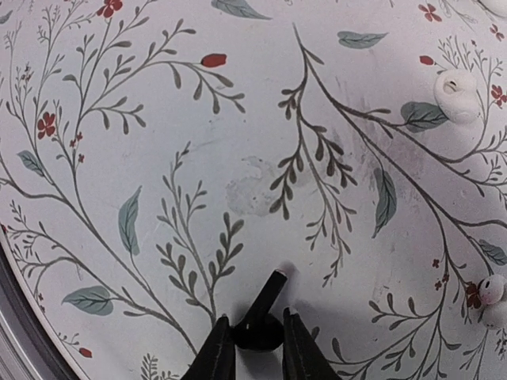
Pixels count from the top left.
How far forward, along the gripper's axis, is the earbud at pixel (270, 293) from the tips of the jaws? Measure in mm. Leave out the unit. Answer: 8
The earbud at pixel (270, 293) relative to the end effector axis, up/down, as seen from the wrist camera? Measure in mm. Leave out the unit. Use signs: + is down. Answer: -10
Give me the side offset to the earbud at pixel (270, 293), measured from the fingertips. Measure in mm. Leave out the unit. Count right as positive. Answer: 5
